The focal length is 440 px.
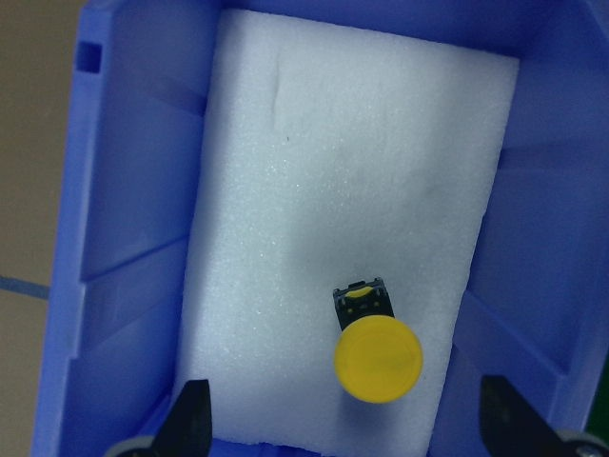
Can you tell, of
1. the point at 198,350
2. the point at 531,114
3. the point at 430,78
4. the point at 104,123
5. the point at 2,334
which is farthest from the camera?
the point at 2,334

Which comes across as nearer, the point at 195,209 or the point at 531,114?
the point at 531,114

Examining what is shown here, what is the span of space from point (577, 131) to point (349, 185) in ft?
0.379

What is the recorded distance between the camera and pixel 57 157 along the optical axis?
0.295 meters

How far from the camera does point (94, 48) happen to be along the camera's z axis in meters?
0.152

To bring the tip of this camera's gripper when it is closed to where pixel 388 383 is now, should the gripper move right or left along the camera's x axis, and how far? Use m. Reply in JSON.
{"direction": "right", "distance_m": 0.022}

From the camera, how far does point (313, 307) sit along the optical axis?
26.5cm

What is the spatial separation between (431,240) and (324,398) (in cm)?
11.6

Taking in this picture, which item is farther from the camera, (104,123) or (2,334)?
(2,334)

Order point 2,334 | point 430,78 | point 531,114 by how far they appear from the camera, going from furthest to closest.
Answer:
point 2,334 → point 430,78 → point 531,114

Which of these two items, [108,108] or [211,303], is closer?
[108,108]

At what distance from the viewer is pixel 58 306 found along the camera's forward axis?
0.162 m

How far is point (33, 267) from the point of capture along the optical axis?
1.000ft

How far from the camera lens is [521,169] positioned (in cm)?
22.2

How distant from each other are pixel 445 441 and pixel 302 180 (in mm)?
171

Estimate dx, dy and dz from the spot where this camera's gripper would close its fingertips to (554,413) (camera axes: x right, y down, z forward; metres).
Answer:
(0.079, 0.011, 0.003)

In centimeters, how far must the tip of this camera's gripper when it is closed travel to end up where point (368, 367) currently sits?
3.1

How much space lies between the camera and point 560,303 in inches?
6.68

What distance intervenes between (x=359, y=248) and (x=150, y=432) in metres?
0.166

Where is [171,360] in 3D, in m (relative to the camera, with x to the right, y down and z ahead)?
(-0.085, 0.082, 0.278)

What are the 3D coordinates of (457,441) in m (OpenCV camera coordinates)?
(0.081, 0.114, 0.239)

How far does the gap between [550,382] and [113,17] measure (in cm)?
20.6

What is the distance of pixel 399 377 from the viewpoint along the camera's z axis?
0.188m

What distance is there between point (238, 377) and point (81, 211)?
15.4 cm

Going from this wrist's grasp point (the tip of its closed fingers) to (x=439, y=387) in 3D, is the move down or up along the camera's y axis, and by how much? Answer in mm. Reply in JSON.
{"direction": "down", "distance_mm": 38}

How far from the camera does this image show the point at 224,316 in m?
0.268

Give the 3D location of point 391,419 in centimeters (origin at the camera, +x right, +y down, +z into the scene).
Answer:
(5.2, 11.6, 27.1)
